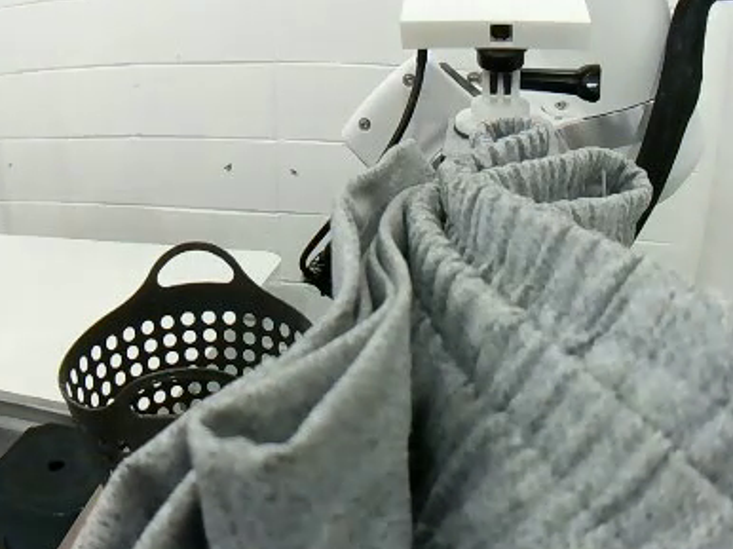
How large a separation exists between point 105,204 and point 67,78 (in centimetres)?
36.9

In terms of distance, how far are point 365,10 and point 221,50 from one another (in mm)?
377

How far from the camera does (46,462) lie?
117.2 centimetres

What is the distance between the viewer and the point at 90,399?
623 mm

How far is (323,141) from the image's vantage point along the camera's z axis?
170.0cm

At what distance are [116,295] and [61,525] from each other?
0.42 m

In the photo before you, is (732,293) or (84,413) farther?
(732,293)

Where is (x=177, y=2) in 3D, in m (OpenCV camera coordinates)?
(-0.479, -0.700, 1.625)

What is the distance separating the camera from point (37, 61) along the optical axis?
1703 millimetres

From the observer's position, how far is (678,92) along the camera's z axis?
1.089 feet

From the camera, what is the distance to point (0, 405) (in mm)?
2161

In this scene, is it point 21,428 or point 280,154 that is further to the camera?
point 21,428

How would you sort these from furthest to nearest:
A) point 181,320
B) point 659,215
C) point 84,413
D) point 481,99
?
point 659,215 → point 181,320 → point 84,413 → point 481,99

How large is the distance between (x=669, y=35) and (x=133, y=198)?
65.72 inches

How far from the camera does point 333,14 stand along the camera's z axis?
1.61 meters

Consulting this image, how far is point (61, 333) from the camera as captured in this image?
1029mm

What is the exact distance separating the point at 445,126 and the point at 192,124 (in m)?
1.53

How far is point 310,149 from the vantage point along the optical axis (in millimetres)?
1709

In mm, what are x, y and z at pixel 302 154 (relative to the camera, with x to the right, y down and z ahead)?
(-160, -303, 1714)

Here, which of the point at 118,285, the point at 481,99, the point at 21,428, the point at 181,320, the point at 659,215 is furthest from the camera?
the point at 21,428

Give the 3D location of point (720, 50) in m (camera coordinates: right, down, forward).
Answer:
(0.834, -0.536, 1.418)

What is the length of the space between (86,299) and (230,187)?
26.73 inches

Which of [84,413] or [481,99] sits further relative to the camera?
[84,413]
